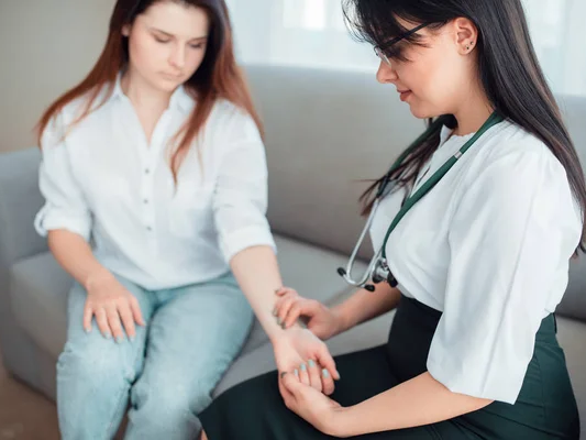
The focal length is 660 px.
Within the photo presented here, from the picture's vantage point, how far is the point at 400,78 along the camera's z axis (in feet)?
3.03

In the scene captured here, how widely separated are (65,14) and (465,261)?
9.63 ft

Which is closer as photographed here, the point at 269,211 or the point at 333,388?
the point at 333,388

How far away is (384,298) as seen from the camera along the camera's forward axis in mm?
1247

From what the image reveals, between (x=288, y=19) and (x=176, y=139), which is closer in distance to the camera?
(x=176, y=139)

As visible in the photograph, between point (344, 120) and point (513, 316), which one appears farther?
point (344, 120)

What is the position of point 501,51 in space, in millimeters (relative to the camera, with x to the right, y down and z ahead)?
(266, -215, 835)

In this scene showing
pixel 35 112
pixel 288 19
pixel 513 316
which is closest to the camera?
pixel 513 316

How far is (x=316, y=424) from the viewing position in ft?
3.12

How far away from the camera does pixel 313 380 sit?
3.40 feet

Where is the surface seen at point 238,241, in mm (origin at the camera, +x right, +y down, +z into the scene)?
(-111, 43, 1326)

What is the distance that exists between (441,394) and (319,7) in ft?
5.30

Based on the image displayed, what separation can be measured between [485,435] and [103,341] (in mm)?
719

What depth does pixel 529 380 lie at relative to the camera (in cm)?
91

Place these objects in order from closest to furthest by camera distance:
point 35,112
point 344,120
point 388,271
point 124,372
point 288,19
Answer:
point 388,271
point 124,372
point 344,120
point 288,19
point 35,112

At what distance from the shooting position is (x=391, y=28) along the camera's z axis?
0.86 metres

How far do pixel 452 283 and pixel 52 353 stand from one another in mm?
1098

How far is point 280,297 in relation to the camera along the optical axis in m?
1.25

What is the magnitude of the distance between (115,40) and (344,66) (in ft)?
3.11

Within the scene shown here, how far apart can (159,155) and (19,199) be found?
50cm

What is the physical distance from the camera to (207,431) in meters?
1.03

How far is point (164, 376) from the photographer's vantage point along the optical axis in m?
1.18

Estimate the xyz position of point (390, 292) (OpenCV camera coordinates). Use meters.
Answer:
(0.19, 0.14, 1.24)
